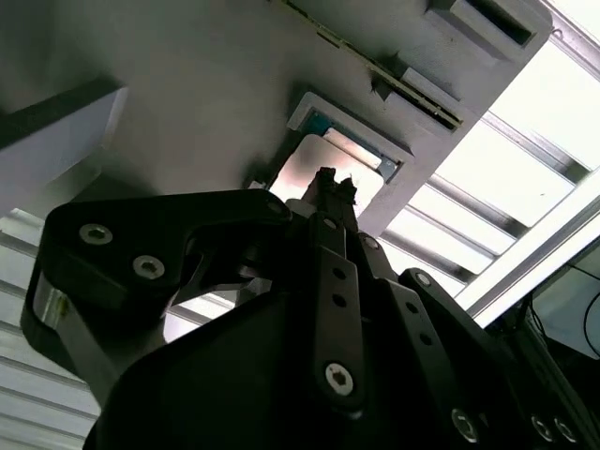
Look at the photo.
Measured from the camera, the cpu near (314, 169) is 16.7 centimeters away.
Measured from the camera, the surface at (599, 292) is 114.9 centimeters away.
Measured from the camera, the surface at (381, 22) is 14.8 centimeters away.
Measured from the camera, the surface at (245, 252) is 10.8 centimeters away.
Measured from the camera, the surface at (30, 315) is 8.0 centimeters away.
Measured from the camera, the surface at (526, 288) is 22.8 centimeters away.
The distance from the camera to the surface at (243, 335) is 7.2 centimeters.
